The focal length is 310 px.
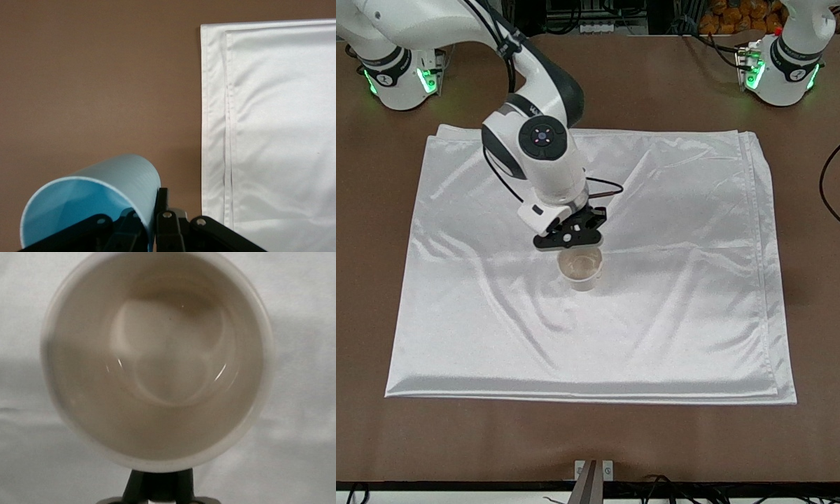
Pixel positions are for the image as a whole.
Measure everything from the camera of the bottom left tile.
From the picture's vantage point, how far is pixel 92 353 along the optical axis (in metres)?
0.17

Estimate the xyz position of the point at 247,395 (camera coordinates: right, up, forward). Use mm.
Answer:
(38, -8, 144)

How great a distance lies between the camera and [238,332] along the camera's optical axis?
18.0 cm

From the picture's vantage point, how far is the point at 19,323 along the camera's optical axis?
29.9 centimetres

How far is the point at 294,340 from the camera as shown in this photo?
26.3 cm

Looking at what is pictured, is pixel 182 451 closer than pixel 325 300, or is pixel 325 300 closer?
pixel 182 451

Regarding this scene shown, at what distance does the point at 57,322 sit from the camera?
0.13 m

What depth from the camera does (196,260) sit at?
15.5 centimetres

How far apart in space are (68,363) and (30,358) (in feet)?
0.59

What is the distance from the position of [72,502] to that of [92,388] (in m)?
0.20

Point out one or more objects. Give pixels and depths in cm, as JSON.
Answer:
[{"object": "mug", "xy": [157, 350], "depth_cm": 19.5}, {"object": "handle", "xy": [161, 484], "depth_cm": 14.8}]

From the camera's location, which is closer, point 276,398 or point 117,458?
point 117,458

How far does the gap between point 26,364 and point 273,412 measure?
0.24m

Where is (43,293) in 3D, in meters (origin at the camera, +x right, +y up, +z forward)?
(-0.118, 0.080, 0.292)

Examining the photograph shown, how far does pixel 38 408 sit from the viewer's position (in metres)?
0.31

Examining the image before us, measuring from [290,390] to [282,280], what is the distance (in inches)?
3.82

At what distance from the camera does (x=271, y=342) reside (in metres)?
0.21

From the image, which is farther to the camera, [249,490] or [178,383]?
[249,490]
